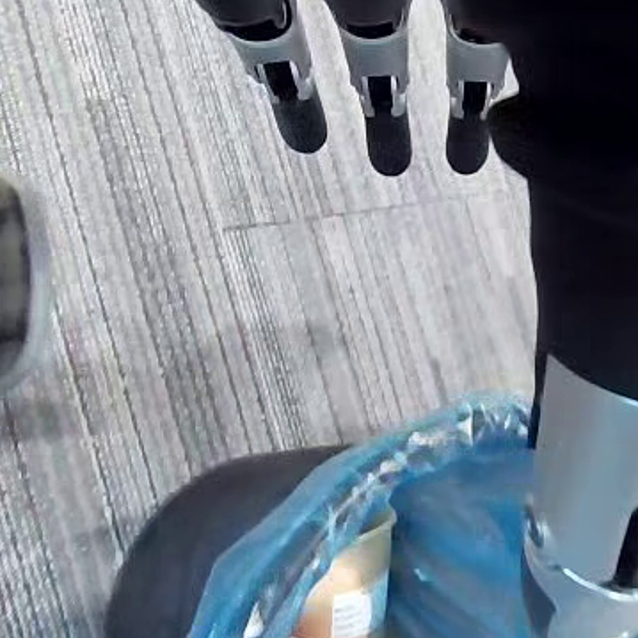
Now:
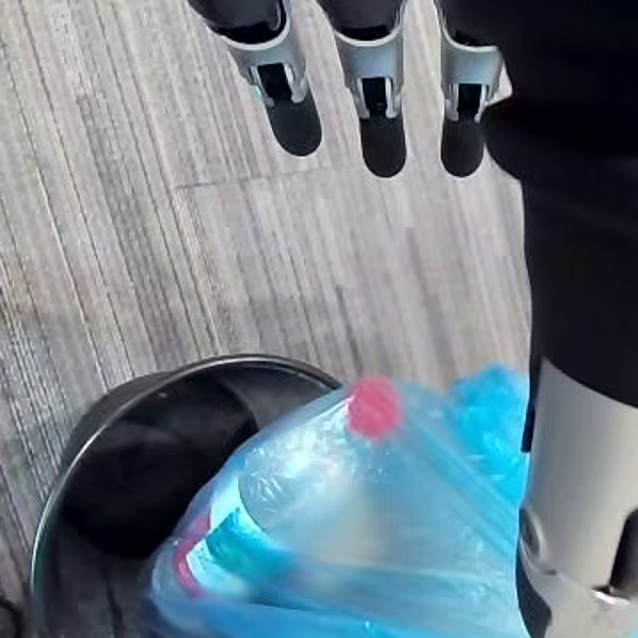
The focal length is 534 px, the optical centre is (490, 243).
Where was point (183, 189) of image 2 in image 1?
[234, 231]
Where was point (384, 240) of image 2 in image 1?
[489, 297]
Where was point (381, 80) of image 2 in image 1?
on the gripper
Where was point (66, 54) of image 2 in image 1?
[74, 43]
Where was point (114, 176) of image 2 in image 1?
[138, 212]
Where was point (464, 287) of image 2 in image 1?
hidden
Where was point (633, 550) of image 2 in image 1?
on the gripper
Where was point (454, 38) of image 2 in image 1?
on the gripper
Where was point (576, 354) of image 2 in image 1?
on the gripper
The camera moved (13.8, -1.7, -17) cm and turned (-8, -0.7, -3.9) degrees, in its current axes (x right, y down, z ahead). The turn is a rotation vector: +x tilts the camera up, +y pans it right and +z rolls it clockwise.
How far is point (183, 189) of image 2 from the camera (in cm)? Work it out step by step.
In image 1: (234, 231)
Lens distortion: small
With the camera's turn undone = (234, 231) rotated by (8, 0.7, 3.9) degrees = (242, 139)
Shift in x = 242 - 183 = 59 px
Pixels from centre = 242 - 490 = -248 px
Depth = (focal length * move right - pixels from centre * move ahead) / shift = (534 * 13.8 - (-248) * (-17)) / 59 = (7369.2 - 4216) / 59 = 3153.2 / 59 = 53.4 cm
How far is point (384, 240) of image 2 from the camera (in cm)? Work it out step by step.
In image 1: (489, 297)
Lens distortion: small
With the camera's turn undone = (489, 297) rotated by (8, 0.7, 3.9) degrees = (494, 222)
Shift in x = 494 - 384 = 110 px
Pixels from centre = 494 - 490 = 4 px
Depth = (focal length * move right - pixels from centre * move ahead) / shift = (534 * 13.8 - 4 * (-17)) / 110 = (7369.2 - (-68)) / 110 = 7437.2 / 110 = 67.6 cm
